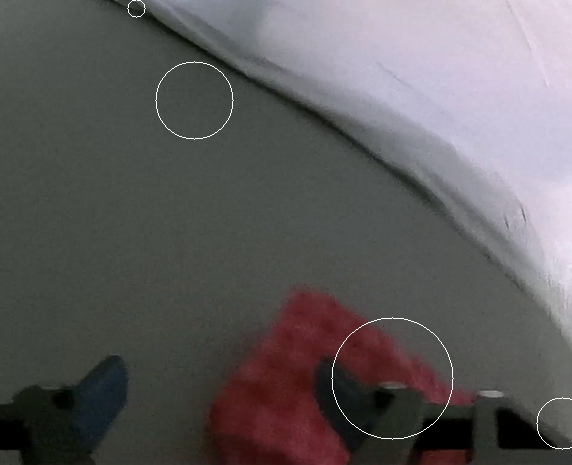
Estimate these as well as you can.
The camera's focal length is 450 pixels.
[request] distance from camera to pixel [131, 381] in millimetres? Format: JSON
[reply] {"value_mm": 202}
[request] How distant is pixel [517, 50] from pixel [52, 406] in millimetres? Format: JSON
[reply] {"value_mm": 418}
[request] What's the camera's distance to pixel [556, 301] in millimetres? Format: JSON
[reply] {"value_mm": 554}
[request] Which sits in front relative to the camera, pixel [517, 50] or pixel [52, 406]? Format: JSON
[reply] {"value": "pixel [52, 406]"}
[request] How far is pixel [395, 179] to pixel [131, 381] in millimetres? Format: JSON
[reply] {"value_mm": 349}
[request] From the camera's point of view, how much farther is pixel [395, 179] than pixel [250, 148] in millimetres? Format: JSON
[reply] {"value_mm": 112}
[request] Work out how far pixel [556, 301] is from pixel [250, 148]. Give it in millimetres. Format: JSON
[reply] {"value_mm": 471}
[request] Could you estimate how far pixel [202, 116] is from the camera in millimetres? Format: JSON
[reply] {"value_mm": 346}
